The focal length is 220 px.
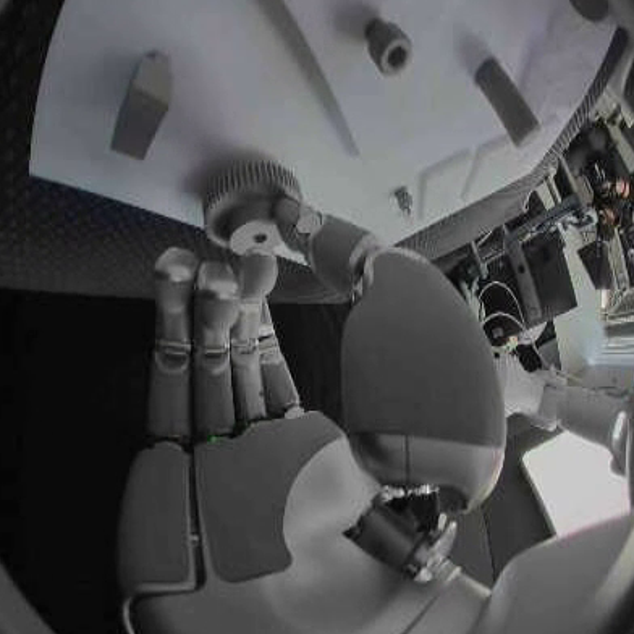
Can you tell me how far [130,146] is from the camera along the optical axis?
1.67 inches

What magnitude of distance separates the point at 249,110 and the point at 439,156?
0.498 feet

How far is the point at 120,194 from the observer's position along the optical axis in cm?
7.9

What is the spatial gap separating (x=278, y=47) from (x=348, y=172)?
92 millimetres

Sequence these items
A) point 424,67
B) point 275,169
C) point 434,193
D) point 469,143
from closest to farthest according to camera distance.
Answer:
point 424,67 → point 275,169 → point 469,143 → point 434,193

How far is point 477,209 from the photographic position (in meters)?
0.319

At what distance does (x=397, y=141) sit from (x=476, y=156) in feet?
0.383

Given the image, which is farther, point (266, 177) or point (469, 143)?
point (469, 143)

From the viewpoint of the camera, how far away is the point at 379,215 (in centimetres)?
22.0

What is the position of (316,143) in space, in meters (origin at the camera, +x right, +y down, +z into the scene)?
(0.000, -0.077, 0.105)

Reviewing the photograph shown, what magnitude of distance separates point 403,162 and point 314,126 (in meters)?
0.085

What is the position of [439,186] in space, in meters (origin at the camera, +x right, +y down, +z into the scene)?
(0.124, -0.100, 0.182)

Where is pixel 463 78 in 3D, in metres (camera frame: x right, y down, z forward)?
(0.079, -0.096, 0.071)

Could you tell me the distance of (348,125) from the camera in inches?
3.39

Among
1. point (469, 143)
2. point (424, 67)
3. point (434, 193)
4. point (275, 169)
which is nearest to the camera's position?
point (424, 67)

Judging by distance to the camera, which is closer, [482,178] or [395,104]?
[395,104]

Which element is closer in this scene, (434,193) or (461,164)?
(461,164)

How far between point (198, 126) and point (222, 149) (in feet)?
0.057

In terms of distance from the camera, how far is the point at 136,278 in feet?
0.535

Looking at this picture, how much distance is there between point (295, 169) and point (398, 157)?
0.260ft

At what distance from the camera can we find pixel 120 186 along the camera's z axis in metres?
0.075

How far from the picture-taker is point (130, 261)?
0.447 feet

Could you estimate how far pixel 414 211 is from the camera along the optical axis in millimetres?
234
